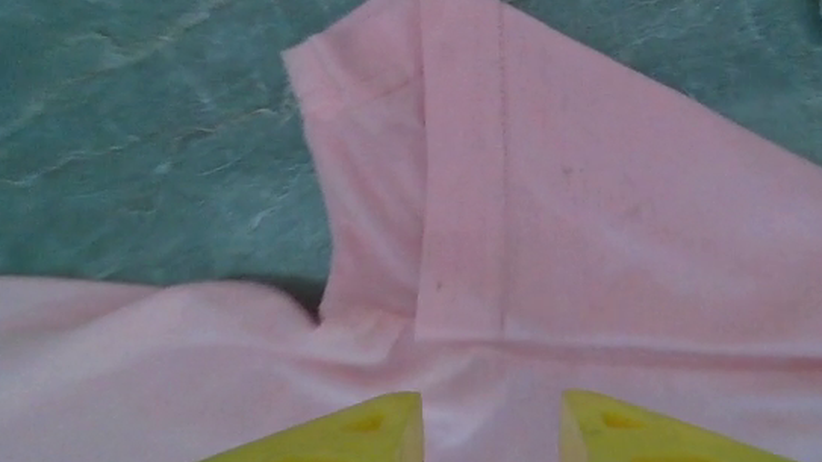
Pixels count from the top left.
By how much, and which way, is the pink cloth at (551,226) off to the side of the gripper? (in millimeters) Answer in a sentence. Seen from the wrist camera, the pink cloth at (551,226) is offset from the fingertips by 17 mm right.
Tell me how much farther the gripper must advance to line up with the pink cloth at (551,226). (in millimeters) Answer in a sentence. Ignoring sideways offset, the pink cloth at (551,226) is ahead of the fingertips along the tool axis by 79 mm.
